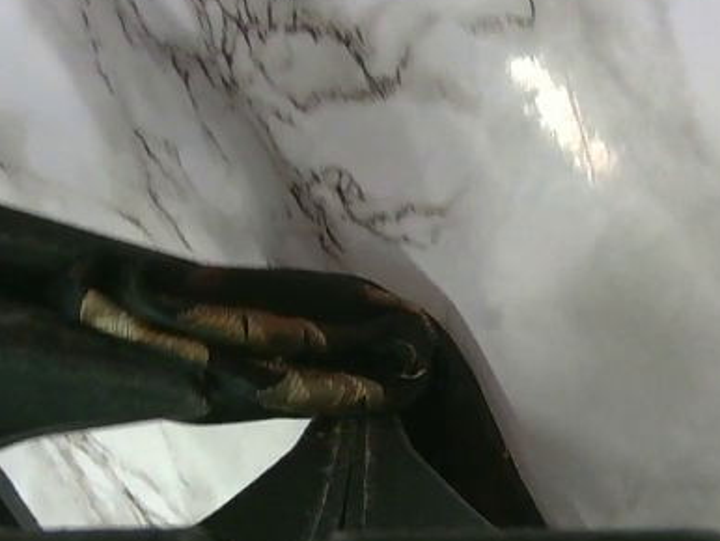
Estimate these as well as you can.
How far is the point at (73, 146) from me, looking through this camera in inches? Digits only.
7.4
What's the depth to the point at (633, 81) in inches? Digits only.
4.3
What distance is the point at (86, 331) from the camera at in inches? Digits only.
3.8
How far away does the point at (470, 116) sit from the point where this was shot in inches? Digits only.
4.9
How much is the distance from the point at (86, 331) to the point at (470, 116) in inches? Digits only.
2.8
Based on this photo, what's the distance between the point at (204, 230) and the point at (73, 146) in inches? Digits only.
1.8
the point at (116, 353) further than 5 inches from cam
Nope
